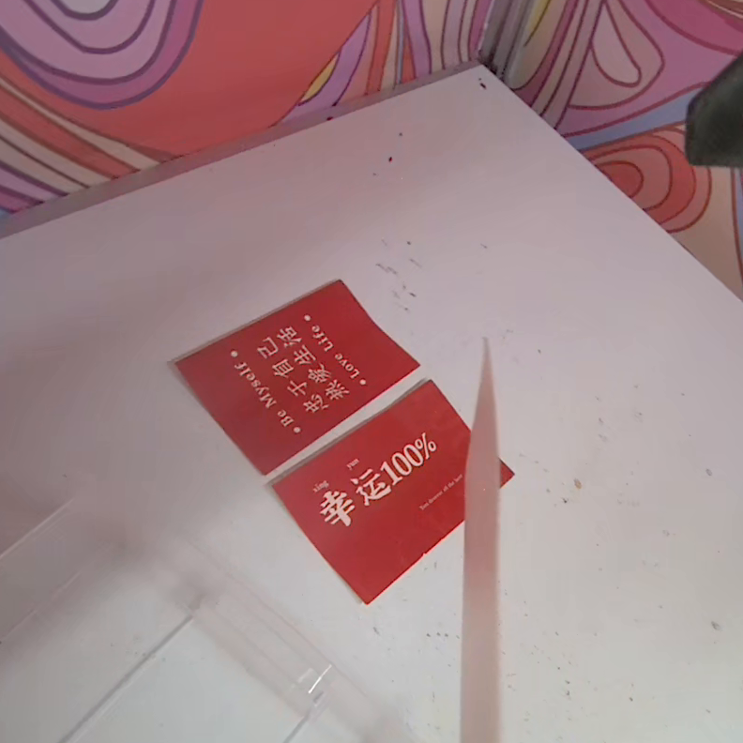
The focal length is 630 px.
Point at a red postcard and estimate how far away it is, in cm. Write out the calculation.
Pixel: (283, 377)
Edges: (217, 422), (368, 315)
Apparent size = √((368 − 217)² + (422 − 315)²) = 185 px
Physical size ≈ 14.0 cm
Depth = focal length × physical size ÷ apparent size = 630 × 14.0 ÷ 185 = 47.7 cm
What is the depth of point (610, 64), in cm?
68.0
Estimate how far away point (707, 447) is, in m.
0.54
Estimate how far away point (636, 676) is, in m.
0.42
